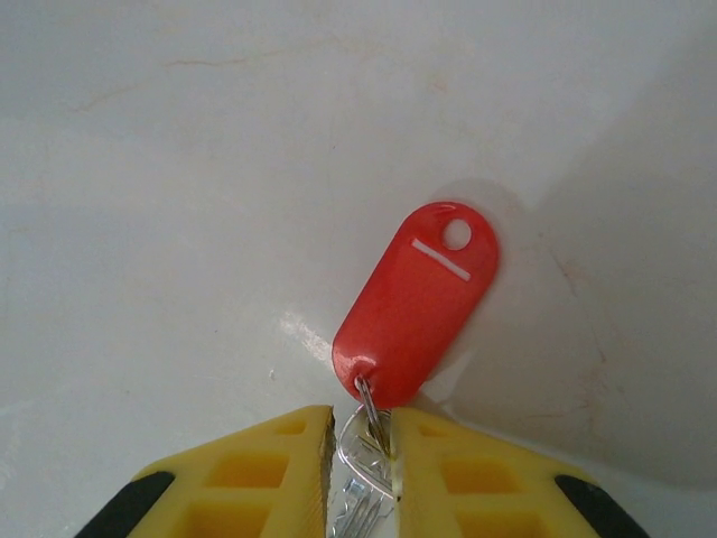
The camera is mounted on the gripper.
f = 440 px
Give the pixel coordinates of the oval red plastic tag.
(417, 304)

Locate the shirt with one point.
This photo doesn't show any shirt.

